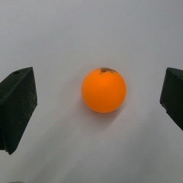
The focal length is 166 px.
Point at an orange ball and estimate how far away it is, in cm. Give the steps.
Location: (103, 90)
Edge pixels: (81, 90), (126, 90)
Size in pixels = 126 - 81 = 45 px
True size ≈ 3.8 cm
Depth = focal length * true size / size in pixels = 166 * 3.8 / 45 = 14.0 cm
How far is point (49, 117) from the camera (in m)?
0.156
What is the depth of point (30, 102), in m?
0.095
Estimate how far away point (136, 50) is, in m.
0.197
